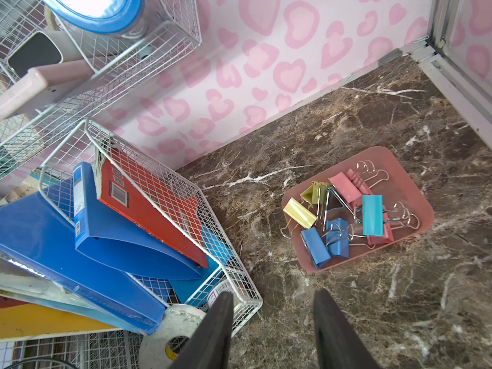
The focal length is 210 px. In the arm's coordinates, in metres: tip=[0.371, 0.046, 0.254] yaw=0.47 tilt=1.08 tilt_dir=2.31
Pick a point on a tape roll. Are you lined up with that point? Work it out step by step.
Tape roll: pixel (183, 317)
Where the gripper would land, going straight down: (350, 317)
Error right in the picture ≈ -0.219 m
Error up in the picture ≈ -0.003 m
Picture right, in the arm's axes = (cos(yaw), sin(yaw)) = (cos(0.47), sin(0.47)) = (0.892, 0.453)
Picture up, in the arm's axes = (-sin(yaw), cos(yaw)) = (-0.453, 0.892)
Move = error right * picture right + error up * picture up = -0.219 * (0.892, 0.453) + (-0.003) * (-0.453, 0.892) = (-0.194, -0.102) m
New position = tip + move = (0.371, 0.046) + (-0.194, -0.102) = (0.177, -0.056) m
Distance to move = sqrt((-0.194)^2 + (-0.102)^2) = 0.219 m
Lined up (within 0.02 m)? 0.219 >= 0.02, so no
